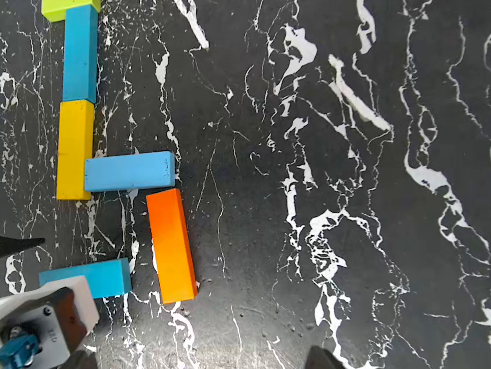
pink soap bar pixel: Not in the image.
distance from camera to the flat orange bar at x=171, y=245: 255 mm.
